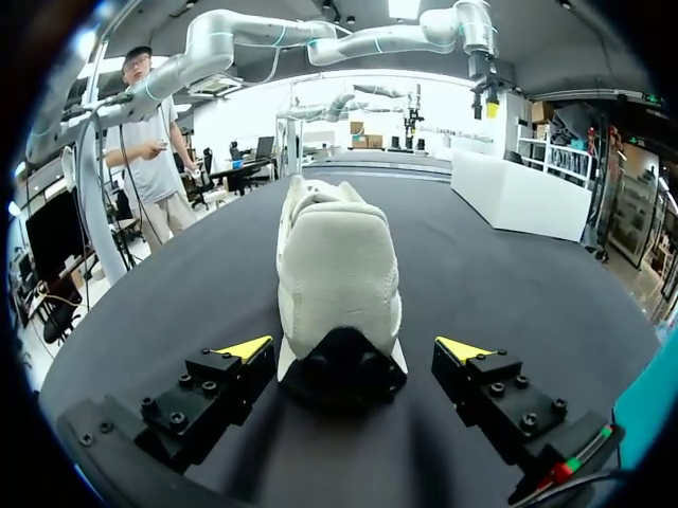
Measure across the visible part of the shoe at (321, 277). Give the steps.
Physical span ≈ 5.3 cm
Endpoints: (280, 278), (397, 277)
Span in pixels = √((397 - 280)² + (278 - 277)²) = 117 px
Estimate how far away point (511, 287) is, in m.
0.227
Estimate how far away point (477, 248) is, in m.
0.314
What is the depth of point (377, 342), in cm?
9.2
